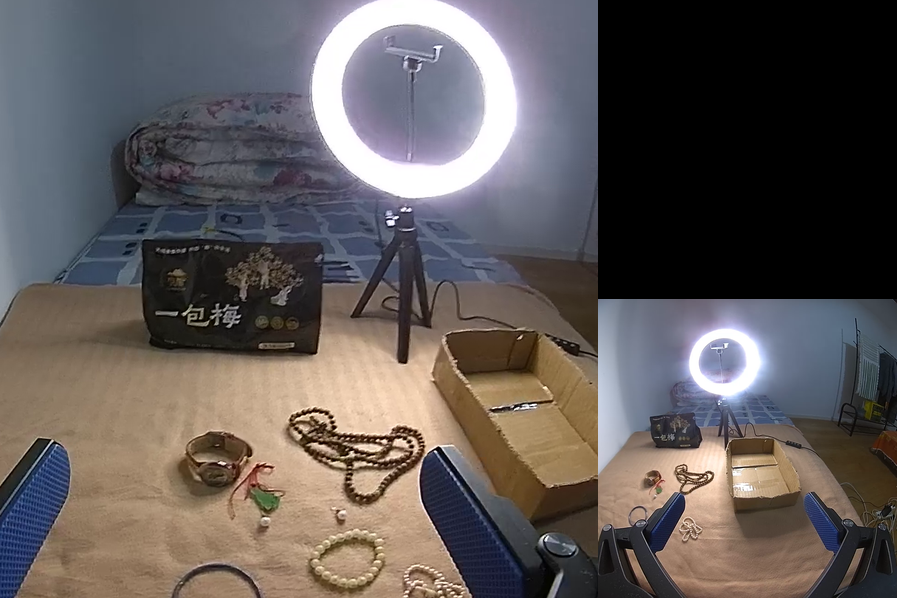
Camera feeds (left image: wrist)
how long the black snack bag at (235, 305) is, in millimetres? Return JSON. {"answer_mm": 238}
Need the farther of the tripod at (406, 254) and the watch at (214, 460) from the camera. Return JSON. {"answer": "tripod"}
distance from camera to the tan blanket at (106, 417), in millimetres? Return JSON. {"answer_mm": 492}
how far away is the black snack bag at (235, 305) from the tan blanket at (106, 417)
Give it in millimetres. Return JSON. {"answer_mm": 219}
